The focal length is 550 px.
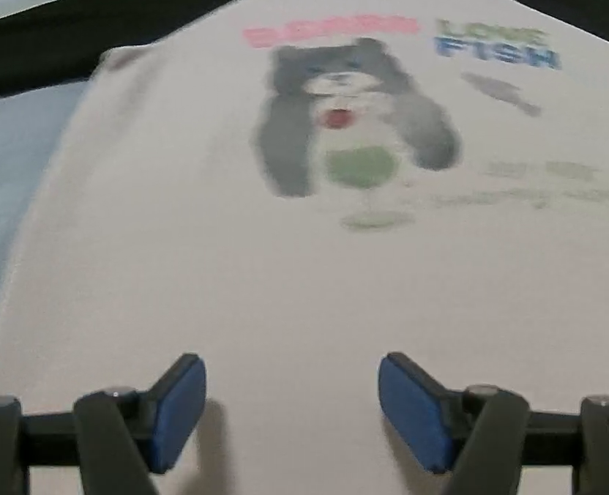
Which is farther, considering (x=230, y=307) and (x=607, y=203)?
(x=607, y=203)

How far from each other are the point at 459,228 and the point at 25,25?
0.344m

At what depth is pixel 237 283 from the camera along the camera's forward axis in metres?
0.210

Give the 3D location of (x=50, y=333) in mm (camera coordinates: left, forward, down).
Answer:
(98, 194, 34)

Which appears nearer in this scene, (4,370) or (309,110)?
(4,370)

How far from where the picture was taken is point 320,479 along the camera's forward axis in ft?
0.529

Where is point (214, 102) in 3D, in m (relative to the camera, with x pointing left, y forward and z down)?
(0.048, 0.284, -0.078)

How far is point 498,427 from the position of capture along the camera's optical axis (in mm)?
89

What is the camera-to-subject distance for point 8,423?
0.085 metres

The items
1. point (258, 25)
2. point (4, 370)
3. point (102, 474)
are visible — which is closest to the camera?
point (102, 474)

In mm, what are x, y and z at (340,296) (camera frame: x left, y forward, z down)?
(-14, 205, 19)

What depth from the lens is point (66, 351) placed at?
7.45 inches

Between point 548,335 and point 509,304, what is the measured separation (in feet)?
0.065

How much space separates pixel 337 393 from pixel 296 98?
16.7cm

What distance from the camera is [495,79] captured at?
11.80 inches

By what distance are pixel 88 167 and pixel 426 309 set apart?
17.2cm

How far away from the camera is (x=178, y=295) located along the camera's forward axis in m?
0.206

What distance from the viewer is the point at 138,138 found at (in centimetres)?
26.7

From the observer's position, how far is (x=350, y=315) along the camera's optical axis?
200 millimetres

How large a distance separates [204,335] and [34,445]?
4.19 inches

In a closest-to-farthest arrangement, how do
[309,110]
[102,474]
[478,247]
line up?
[102,474]
[478,247]
[309,110]

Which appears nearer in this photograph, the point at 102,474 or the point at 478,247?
the point at 102,474

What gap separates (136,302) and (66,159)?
0.101 metres
